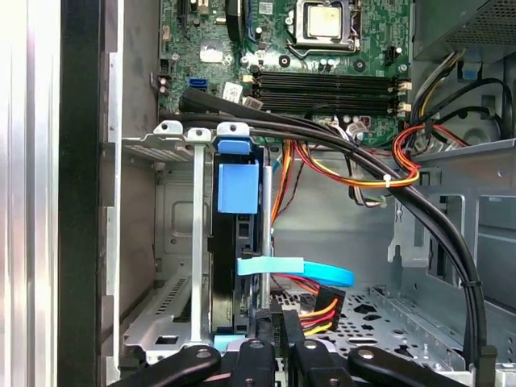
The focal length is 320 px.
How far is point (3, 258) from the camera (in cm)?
14.9
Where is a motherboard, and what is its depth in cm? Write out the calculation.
Location: (300, 58)
Opposite edges: (159, 69), (408, 73)
Apparent size = √((408 − 159)² + (73 − 69)²) = 249 px
Physical size ≈ 24.4 cm
Distance from the camera = focal length × physical size / apparent size = 320 × 24.4 / 249 = 31.4 cm
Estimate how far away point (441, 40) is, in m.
0.286
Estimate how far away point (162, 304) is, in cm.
23.3
